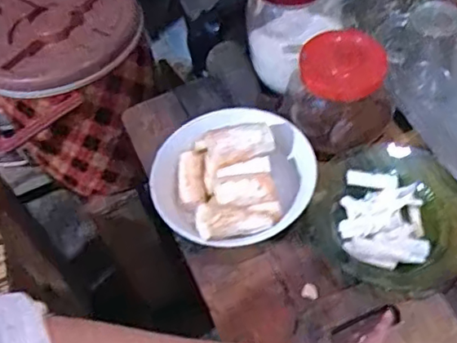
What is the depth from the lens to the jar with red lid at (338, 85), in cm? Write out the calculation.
Edge pixels: (337, 29), (337, 157)
Physical size across the view ≈ 15.8 cm
Apparent size = 157 - 29 = 128 px
Focal length ≈ 570 px
Distance = focal length · physical size / apparent size = 570 · 15.8 / 128 = 70.4 cm
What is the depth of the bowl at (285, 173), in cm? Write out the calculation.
Edge pixels: (148, 178), (317, 178)
Physical size across the view ≈ 20.0 cm
Apparent size = 317 - 148 = 169 px
Distance = focal length · physical size / apparent size = 570 · 20.0 / 169 = 67.5 cm
